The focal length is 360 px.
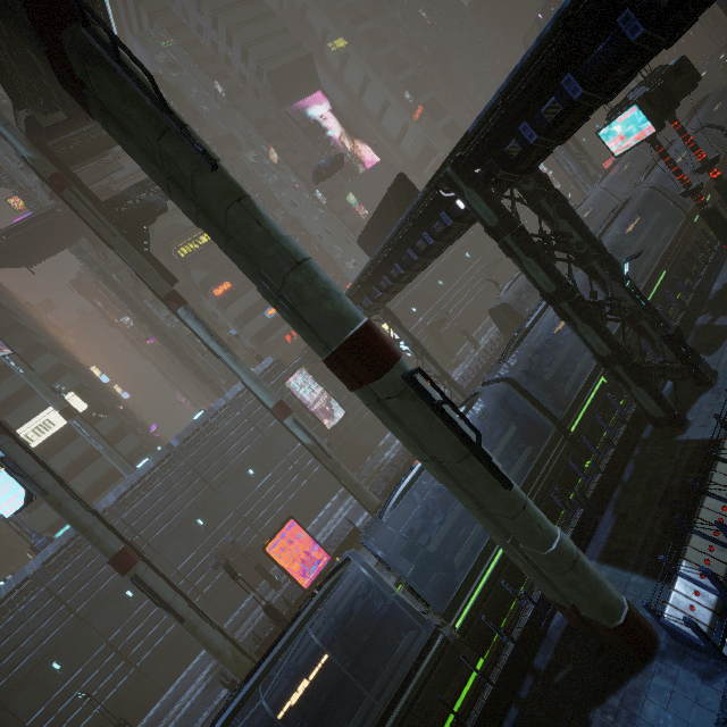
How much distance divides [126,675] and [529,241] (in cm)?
3837

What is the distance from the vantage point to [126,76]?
22.7ft

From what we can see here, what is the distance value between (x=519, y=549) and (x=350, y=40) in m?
94.5

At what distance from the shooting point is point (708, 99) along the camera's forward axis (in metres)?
28.3

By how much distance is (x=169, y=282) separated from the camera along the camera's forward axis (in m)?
22.3

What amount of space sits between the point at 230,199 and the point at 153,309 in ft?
135

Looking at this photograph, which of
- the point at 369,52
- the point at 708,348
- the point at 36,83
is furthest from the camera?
the point at 369,52

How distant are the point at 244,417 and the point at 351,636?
82.2 feet

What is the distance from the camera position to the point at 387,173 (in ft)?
194

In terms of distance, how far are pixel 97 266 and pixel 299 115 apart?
4498cm

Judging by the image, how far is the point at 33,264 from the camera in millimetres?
38250

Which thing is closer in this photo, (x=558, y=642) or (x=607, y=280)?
(x=558, y=642)

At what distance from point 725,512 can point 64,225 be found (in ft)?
170

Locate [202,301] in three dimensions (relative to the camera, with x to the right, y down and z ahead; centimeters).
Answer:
(-2049, -789, 4634)

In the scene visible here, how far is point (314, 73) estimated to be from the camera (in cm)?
5647

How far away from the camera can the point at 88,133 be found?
977 inches

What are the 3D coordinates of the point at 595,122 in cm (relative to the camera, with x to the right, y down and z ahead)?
(4036, -4194, 6316)

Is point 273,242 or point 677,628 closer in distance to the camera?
point 273,242

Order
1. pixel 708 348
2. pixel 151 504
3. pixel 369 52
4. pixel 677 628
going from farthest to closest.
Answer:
pixel 369 52 > pixel 151 504 > pixel 708 348 > pixel 677 628

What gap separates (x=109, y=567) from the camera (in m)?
27.6

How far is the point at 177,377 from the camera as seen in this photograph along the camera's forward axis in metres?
77.6

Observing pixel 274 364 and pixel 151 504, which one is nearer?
pixel 151 504

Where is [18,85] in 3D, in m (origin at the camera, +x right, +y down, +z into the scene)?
(-16.39, -13.20, 17.28)
